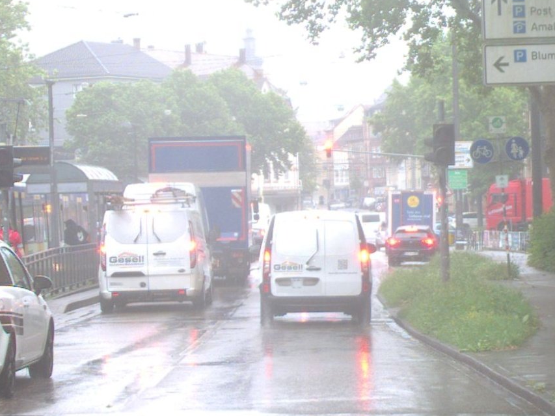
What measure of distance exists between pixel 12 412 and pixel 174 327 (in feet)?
74.3

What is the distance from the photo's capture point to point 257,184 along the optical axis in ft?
190

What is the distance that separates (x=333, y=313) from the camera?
34776 millimetres

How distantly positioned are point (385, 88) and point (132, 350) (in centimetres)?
811

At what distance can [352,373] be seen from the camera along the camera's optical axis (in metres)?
34.1

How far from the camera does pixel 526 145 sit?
52521mm

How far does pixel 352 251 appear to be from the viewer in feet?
112

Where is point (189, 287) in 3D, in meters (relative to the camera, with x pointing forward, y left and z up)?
(41.36, 1.63, -1.47)

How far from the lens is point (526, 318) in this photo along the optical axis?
87.7 feet

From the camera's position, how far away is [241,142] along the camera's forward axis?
189 ft

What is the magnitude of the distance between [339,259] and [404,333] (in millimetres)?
2473

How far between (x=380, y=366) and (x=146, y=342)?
8.27 metres

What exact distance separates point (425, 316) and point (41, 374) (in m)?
16.6

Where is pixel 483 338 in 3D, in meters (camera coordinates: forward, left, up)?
(25.75, -2.38, -1.51)

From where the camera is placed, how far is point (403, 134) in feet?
119

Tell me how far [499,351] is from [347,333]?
1023 cm

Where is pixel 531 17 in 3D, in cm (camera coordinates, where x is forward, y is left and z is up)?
(3584, -408, 305)

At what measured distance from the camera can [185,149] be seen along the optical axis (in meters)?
57.8
